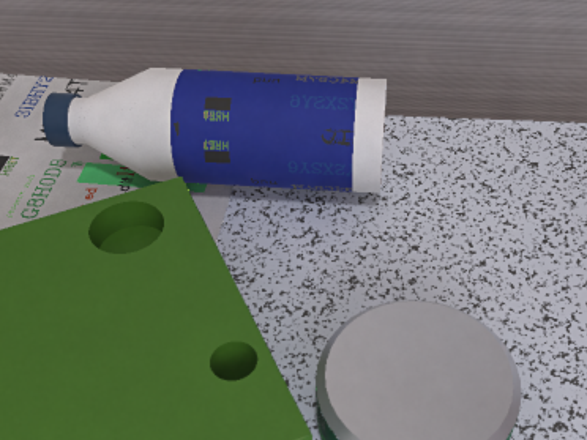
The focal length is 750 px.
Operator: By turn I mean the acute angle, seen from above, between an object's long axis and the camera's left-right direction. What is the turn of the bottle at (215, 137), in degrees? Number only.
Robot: 7
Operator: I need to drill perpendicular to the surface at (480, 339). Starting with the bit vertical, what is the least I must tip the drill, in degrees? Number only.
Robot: 1
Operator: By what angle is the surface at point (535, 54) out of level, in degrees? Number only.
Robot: 90
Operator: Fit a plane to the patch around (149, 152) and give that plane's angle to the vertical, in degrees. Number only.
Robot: 11
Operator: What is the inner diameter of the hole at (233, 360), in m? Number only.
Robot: 0.019
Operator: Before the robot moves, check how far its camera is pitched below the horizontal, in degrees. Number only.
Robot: 45
